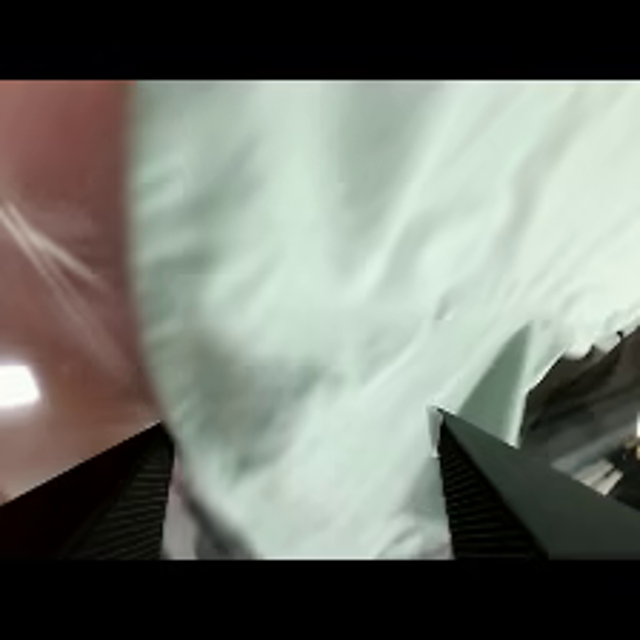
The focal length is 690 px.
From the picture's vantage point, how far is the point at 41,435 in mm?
179

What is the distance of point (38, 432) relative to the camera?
0.18m
